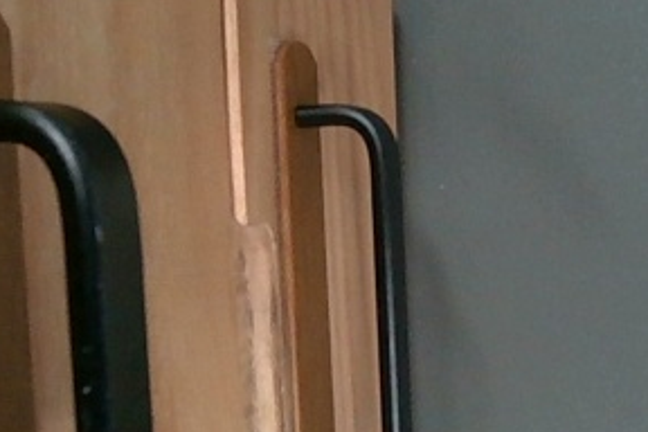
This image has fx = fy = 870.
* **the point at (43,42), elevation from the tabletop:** 24.3 cm
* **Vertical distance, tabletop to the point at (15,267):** 26.0 cm
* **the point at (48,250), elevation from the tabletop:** 25.0 cm
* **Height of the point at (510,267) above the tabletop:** 0.0 cm
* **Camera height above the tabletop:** 39.2 cm
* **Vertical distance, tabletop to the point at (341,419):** 11.6 cm
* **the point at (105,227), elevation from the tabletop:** 27.2 cm
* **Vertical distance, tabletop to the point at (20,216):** 25.7 cm
